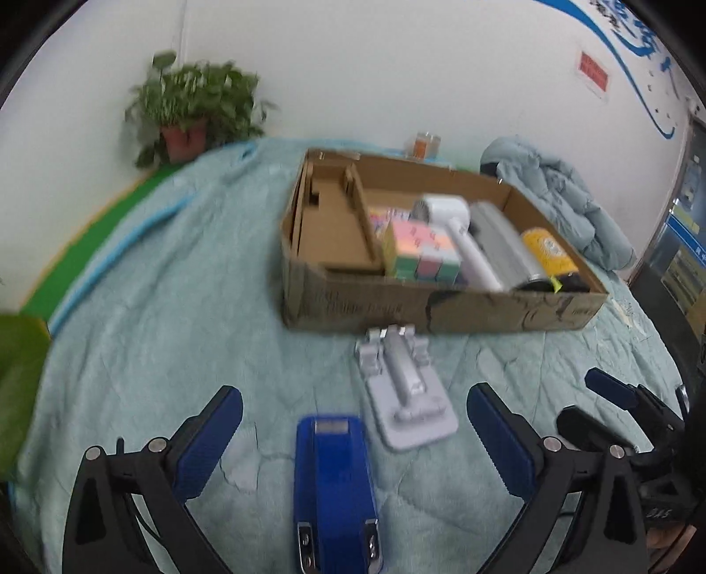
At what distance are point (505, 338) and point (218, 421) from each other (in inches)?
12.12

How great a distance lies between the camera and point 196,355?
0.219 meters

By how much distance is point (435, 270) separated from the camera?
21.8cm

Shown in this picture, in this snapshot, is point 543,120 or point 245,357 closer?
point 245,357

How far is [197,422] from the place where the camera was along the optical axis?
75 mm

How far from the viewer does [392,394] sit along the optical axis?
0.702ft

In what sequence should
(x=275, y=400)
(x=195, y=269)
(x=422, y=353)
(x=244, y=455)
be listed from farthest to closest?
(x=195, y=269), (x=422, y=353), (x=275, y=400), (x=244, y=455)

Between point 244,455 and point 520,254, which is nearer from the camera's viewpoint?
point 244,455

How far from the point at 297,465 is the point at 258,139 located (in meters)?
0.789

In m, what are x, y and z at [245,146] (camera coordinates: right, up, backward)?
(-0.286, 0.422, -0.590)

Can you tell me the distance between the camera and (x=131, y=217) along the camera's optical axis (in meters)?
0.312

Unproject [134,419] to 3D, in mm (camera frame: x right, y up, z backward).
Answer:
(-188, -98, -161)

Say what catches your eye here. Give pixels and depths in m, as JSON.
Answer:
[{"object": "yellow bottle", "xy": [547, 251], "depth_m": 0.287}, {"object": "silver can", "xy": [503, 243], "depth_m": 0.277}, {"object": "blue stapler", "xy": [335, 485], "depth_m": 0.138}, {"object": "potted plant", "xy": [190, 110], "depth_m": 0.465}, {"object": "open cardboard box", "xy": [441, 304], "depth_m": 0.242}, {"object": "pastel puzzle cube", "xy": [419, 251], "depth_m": 0.213}]

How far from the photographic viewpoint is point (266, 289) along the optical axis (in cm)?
28.3

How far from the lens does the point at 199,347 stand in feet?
0.736

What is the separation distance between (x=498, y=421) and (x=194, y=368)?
23.3 centimetres

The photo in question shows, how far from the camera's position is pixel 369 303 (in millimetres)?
235

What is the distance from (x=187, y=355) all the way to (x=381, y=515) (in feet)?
0.702
